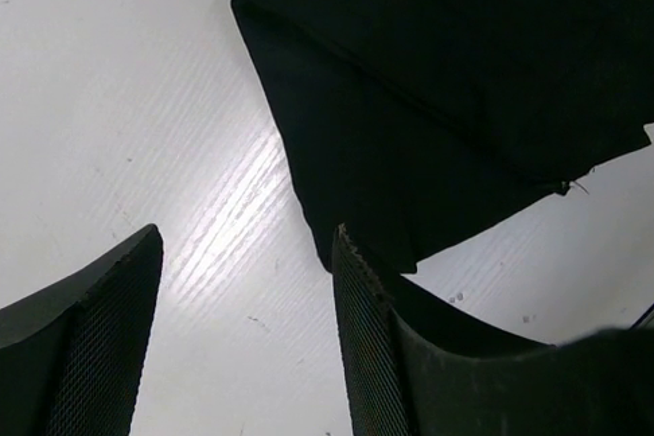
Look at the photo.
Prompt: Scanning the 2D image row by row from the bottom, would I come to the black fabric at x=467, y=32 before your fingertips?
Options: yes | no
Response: no

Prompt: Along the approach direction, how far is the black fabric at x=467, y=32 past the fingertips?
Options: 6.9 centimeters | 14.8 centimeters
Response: 14.8 centimeters

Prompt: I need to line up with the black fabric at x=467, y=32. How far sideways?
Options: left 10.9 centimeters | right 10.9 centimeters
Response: right 10.9 centimeters

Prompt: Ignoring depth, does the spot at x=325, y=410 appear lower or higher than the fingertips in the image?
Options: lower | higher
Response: lower

